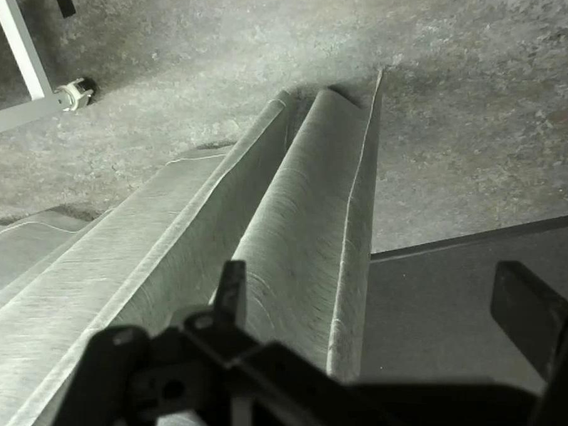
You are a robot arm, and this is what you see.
- which one closer to camera, pixel column 489, row 138 or pixel column 55, row 82?
A. pixel column 489, row 138
B. pixel column 55, row 82
- A.
- How far into the scene is pixel column 398, row 249, counting from the camera?
A. 1.60 metres
B. 1.03 metres
- A.
- Pixel column 139, row 65 to pixel column 445, row 235, how far?
A. 4.65 metres
B. 2.35 metres
C. 0.60 metres
D. 1.19 metres
- D.
- Where along the depth axis is pixel column 500, row 343, counting from the camera?
A. 0.99 metres
B. 1.57 metres
- B.
- Determine the distance from pixel column 489, row 138 to pixel column 398, row 249.
A. 0.25 metres
B. 0.46 metres
- B.
